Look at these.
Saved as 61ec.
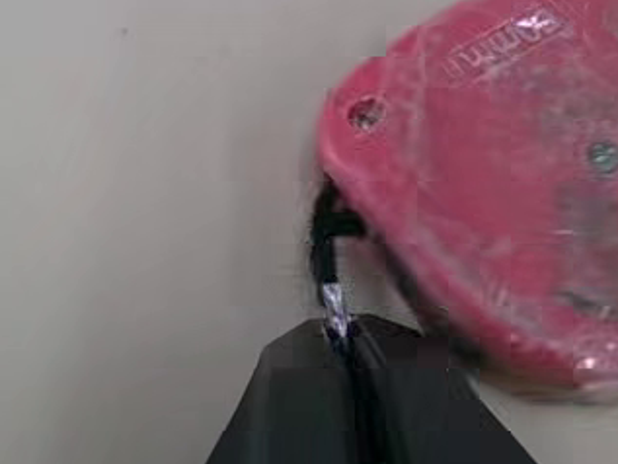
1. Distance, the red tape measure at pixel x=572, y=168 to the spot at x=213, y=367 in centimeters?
5.3
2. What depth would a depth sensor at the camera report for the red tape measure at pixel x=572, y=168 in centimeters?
10.0
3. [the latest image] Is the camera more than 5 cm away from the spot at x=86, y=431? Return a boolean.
True
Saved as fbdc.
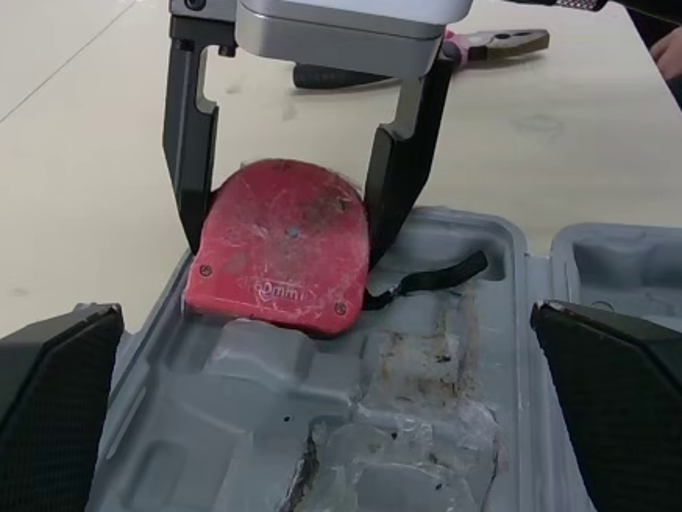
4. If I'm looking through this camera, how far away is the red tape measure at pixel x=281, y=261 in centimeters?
20.3
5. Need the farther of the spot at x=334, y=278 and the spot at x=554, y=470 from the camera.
spot at x=334, y=278
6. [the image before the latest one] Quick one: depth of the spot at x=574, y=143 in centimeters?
10.1
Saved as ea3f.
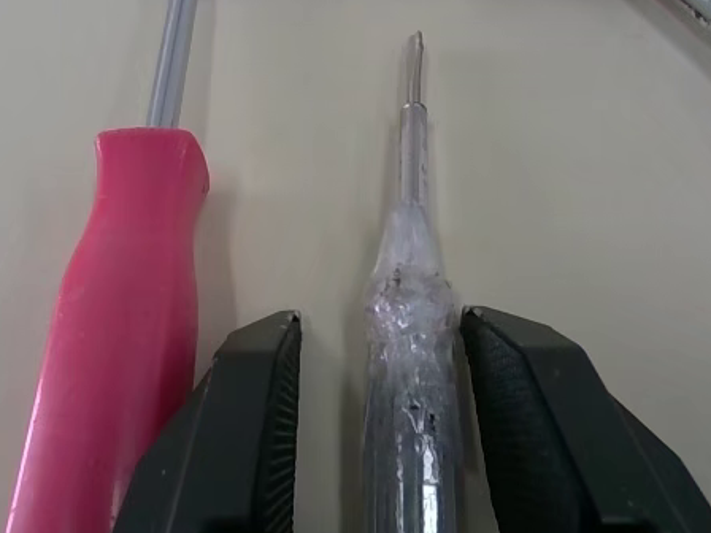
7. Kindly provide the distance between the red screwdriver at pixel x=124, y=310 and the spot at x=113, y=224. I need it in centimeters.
1.6
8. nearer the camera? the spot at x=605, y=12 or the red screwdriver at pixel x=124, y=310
red screwdriver at pixel x=124, y=310
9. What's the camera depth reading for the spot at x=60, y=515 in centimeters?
7.6
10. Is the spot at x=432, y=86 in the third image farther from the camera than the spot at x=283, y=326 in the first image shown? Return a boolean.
True
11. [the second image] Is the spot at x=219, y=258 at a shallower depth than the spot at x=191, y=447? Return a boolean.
False
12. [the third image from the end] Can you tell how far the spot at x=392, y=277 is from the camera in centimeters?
10.3
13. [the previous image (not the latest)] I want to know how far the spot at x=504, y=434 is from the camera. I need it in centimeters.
17.6
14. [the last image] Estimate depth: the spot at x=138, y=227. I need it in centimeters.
9.7
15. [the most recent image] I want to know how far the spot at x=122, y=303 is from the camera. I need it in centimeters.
9.0
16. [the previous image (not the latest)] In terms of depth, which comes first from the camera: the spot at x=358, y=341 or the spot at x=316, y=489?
spot at x=316, y=489
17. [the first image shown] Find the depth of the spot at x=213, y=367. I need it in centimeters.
10.0
